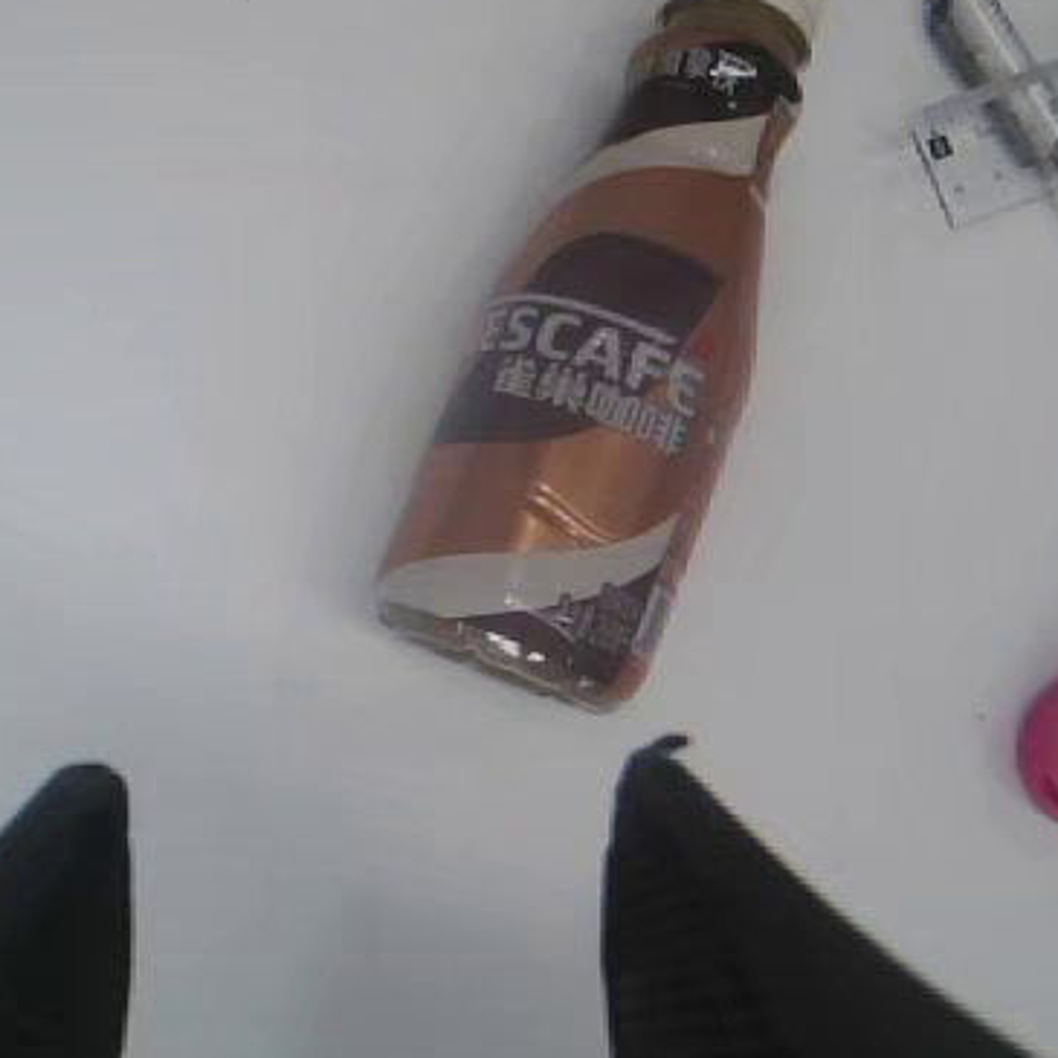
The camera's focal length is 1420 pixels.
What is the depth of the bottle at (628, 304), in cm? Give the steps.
Actual size ~ 5.3 cm
Edge pixels: (511, 257), (756, 355)
Size in the image = sqrt((756 - 511)**2 + (355 - 257)**2) = 264 px
Distance = focal length * actual size / size in the image = 1420 * 5.3 / 264 = 28.5 cm
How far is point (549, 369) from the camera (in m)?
0.272
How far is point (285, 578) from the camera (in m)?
0.317
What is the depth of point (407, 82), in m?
0.331
